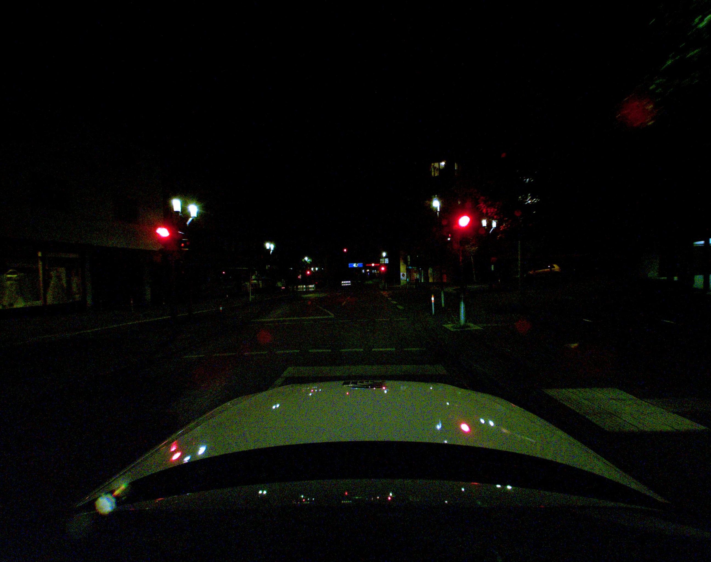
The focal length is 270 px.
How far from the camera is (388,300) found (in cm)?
1881

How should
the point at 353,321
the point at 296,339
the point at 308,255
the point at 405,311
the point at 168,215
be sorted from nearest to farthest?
the point at 296,339 → the point at 168,215 → the point at 353,321 → the point at 405,311 → the point at 308,255

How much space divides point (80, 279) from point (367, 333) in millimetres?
15891

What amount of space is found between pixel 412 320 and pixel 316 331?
3.50 m

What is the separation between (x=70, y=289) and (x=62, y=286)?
437 millimetres

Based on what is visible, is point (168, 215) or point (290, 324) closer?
point (168, 215)

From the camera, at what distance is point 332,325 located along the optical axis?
9068 mm

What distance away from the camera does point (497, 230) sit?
582 centimetres

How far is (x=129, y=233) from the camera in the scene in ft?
51.4

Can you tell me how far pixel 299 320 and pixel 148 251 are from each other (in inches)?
560

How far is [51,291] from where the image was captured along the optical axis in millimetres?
13107

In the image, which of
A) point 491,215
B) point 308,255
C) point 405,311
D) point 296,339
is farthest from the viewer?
point 308,255

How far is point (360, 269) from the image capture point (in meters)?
63.5

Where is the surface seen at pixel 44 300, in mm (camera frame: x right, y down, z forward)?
(-15802, 1033, 13288)

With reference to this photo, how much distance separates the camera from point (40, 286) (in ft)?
43.3

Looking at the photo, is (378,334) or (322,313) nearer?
(378,334)

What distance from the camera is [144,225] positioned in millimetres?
16629

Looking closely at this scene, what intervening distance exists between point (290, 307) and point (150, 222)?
1057 centimetres

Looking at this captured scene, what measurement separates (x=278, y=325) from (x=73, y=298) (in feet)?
41.2

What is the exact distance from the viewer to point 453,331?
728cm

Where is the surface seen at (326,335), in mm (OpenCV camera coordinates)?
(-951, 1535, 7397)

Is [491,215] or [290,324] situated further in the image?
[290,324]

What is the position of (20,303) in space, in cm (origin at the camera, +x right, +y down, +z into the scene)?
(-1514, 106, 1183)
